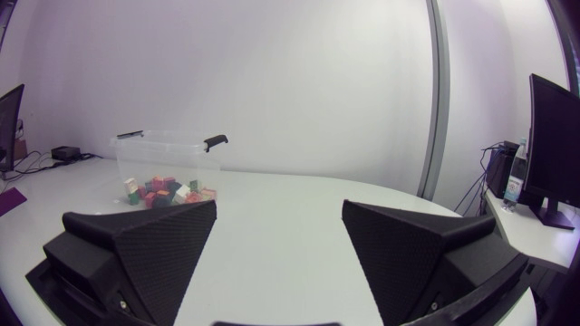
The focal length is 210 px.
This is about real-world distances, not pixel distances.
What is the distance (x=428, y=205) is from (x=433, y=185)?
0.279 ft

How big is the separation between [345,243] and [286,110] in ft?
1.75

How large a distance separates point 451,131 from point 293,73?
32.72 inches

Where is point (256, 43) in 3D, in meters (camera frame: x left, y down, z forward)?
(0.099, -0.422, 0.710)

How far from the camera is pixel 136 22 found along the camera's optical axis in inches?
25.49

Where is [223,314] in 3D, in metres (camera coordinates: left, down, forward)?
(0.076, 0.211, 0.199)

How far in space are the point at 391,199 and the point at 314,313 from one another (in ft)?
1.63

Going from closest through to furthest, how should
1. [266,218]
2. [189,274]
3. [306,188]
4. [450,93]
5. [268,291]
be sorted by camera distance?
1. [189,274]
2. [268,291]
3. [266,218]
4. [306,188]
5. [450,93]

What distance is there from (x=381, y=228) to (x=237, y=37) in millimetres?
821

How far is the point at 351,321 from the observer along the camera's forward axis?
192 millimetres

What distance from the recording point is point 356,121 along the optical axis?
78.3 centimetres

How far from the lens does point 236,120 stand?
0.78 meters

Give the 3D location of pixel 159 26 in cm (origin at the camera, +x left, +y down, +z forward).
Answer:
(54.3, -55.8, 66.6)

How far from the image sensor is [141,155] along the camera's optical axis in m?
0.38

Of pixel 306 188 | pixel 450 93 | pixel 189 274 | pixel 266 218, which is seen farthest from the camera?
pixel 450 93

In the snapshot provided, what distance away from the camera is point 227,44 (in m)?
0.71

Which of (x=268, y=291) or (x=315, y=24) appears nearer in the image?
(x=268, y=291)

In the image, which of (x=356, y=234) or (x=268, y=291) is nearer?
(x=356, y=234)

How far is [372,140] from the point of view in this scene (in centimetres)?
79.9

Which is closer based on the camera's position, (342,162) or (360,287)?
(360,287)

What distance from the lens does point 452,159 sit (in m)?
0.80

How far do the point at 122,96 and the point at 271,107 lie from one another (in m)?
0.72

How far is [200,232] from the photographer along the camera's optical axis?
0.08 meters
